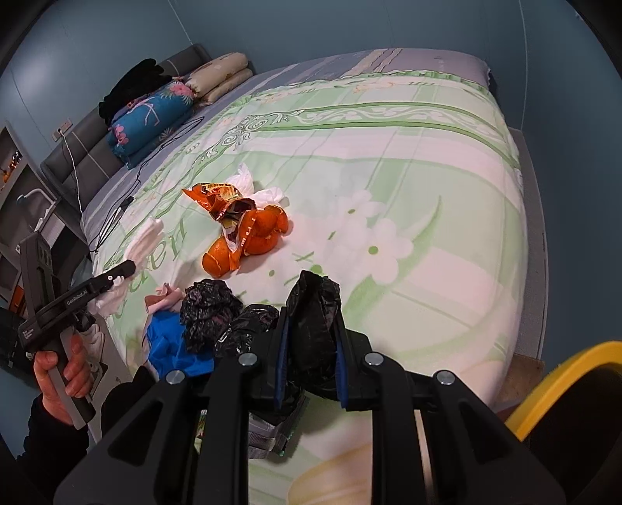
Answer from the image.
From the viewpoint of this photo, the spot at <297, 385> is 0.101m away.
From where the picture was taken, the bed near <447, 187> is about 0.229m away.
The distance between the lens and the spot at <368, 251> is 0.221m.
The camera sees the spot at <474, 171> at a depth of 0.230m.
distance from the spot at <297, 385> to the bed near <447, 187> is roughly 0.245m
